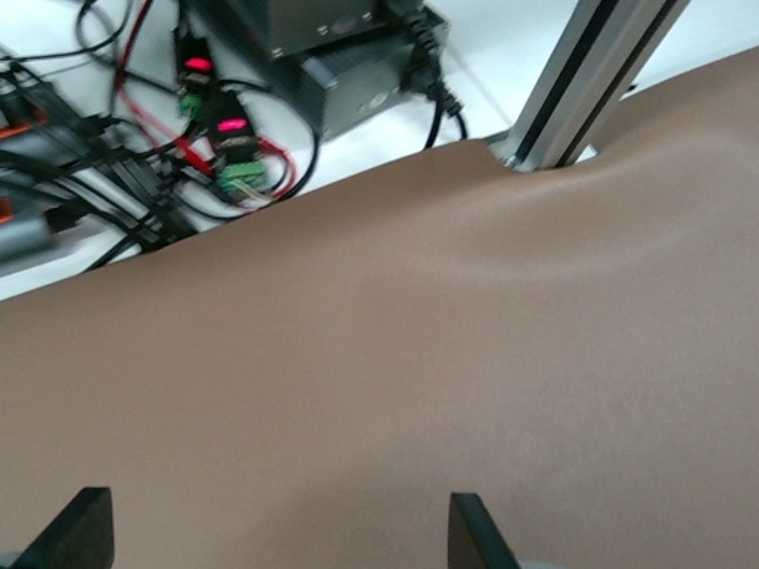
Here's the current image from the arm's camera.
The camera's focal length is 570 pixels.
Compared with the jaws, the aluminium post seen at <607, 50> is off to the right.
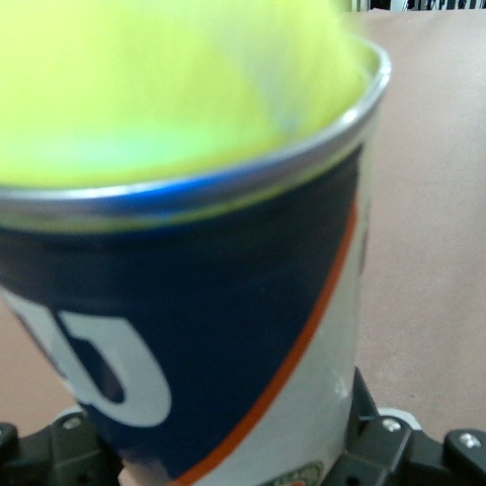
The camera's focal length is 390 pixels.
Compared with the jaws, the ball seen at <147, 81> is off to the left.
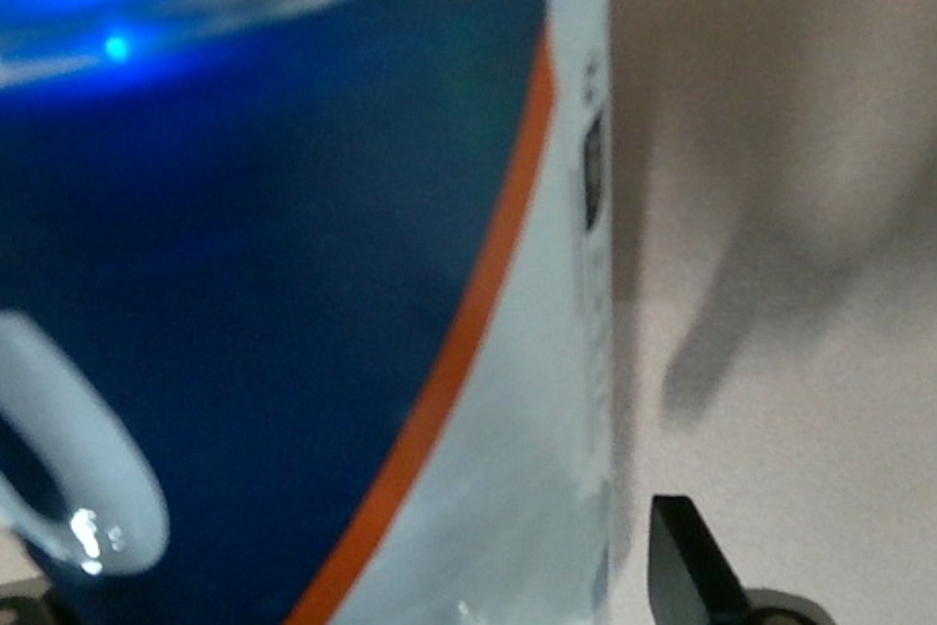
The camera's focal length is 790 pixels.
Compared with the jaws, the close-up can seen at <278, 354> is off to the left.
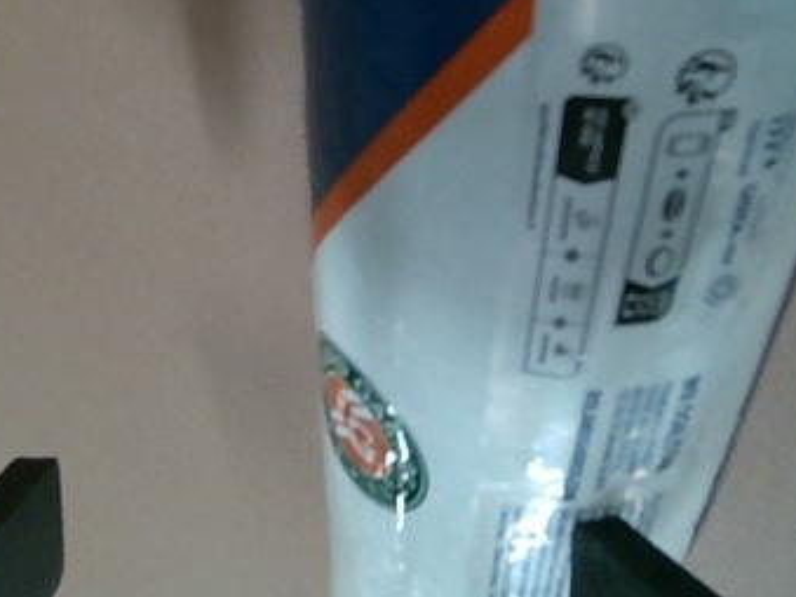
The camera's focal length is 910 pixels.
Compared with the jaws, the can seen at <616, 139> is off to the right.
